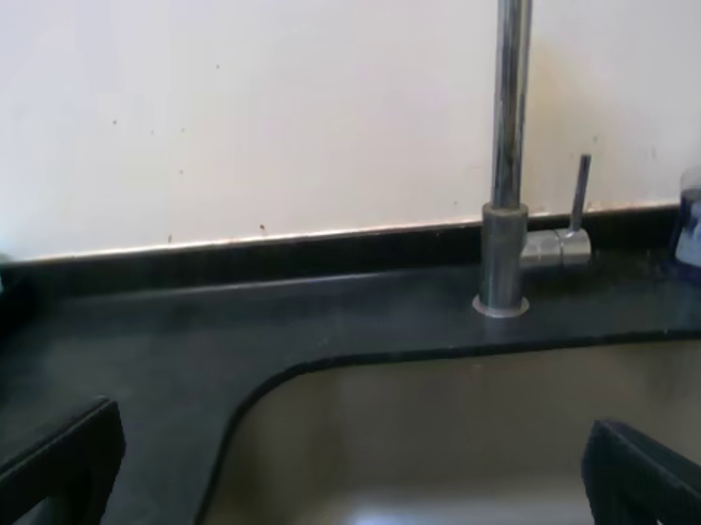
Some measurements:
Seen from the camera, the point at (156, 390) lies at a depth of 371 mm.
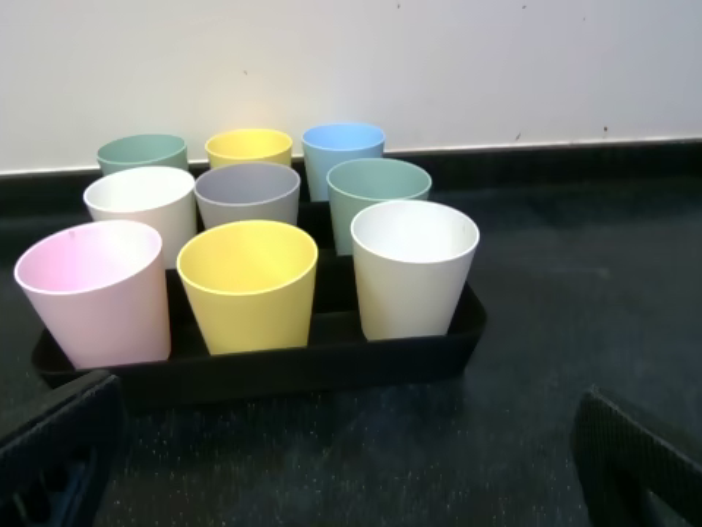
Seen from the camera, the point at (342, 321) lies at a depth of 339 mm.
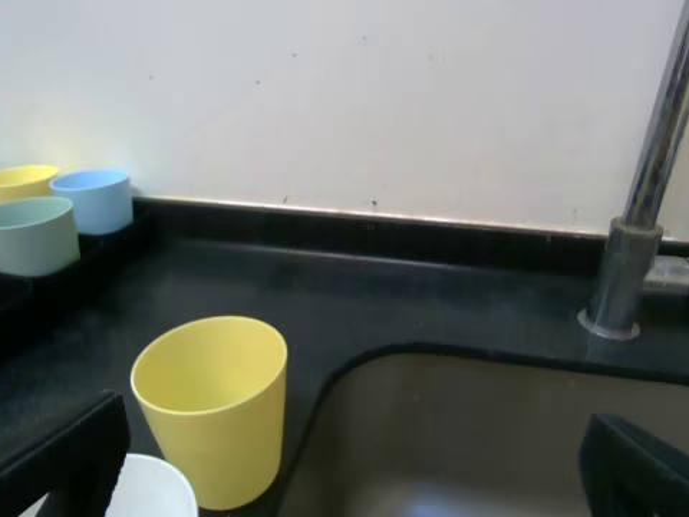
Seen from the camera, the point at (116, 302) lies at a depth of 442 mm.
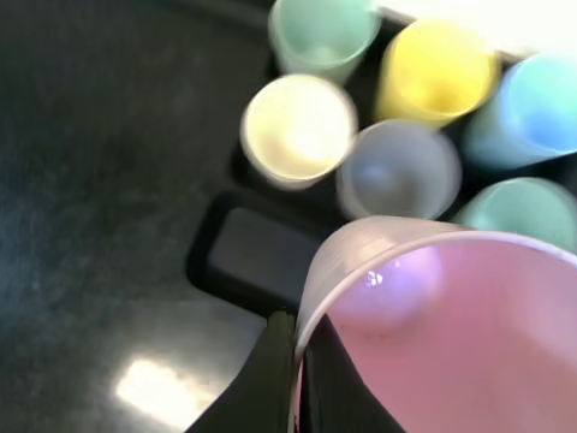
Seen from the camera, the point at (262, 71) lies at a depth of 361 mm.
